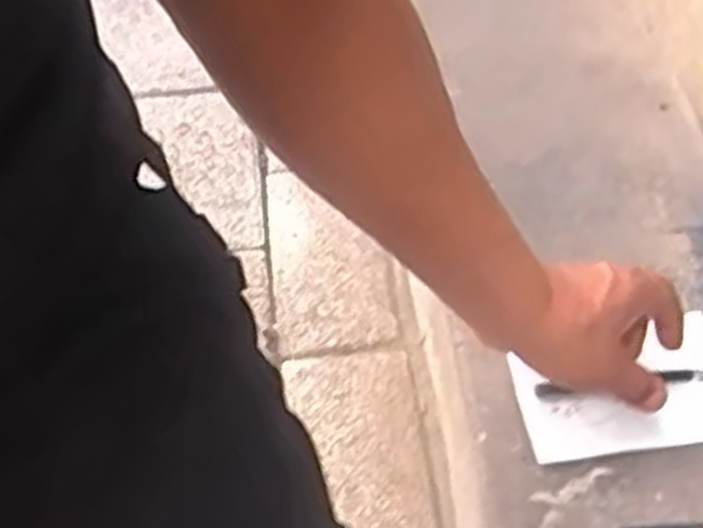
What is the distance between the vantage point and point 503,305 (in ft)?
1.789

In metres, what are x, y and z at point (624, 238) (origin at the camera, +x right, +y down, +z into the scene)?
(0.215, -0.019, 0.745)

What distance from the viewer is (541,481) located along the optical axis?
625 millimetres

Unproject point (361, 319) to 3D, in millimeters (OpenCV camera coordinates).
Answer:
(12, 55, 943)

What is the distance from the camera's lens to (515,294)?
53.9 cm

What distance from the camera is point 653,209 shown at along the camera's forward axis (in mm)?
775

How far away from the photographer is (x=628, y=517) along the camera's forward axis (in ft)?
1.967

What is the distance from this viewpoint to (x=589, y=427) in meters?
0.657

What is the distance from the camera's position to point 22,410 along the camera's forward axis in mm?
304

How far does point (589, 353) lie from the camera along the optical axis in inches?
22.00

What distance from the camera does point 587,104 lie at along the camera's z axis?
0.875m
